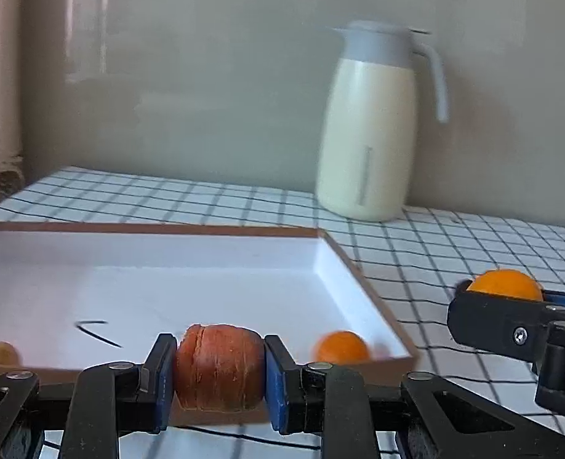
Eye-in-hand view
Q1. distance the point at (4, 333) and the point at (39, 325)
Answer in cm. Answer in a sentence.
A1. A straight line from the point at (4, 333) to the point at (39, 325) would be 3.0 cm long.

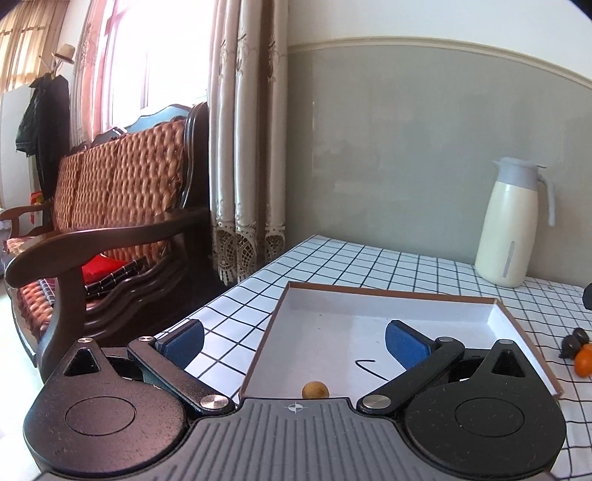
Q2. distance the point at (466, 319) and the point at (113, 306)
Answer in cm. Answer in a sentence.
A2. A straight line from the point at (466, 319) to the point at (113, 306) would be 75.5 cm long.

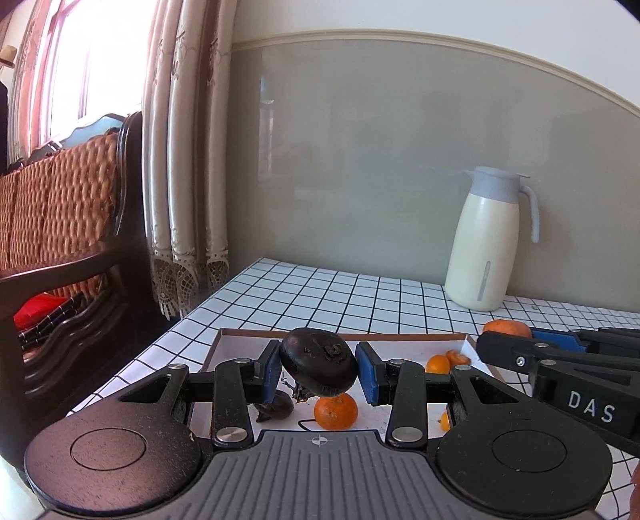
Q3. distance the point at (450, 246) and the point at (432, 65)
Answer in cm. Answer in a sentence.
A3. A straight line from the point at (450, 246) to the point at (432, 65) would be 40.4 cm long.

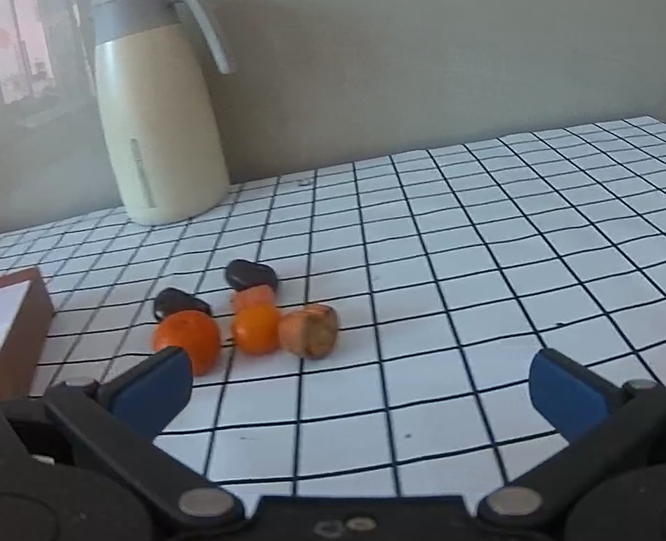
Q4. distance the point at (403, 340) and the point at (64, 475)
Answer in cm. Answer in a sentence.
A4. A straight line from the point at (403, 340) to the point at (64, 475) would be 26.9 cm long.

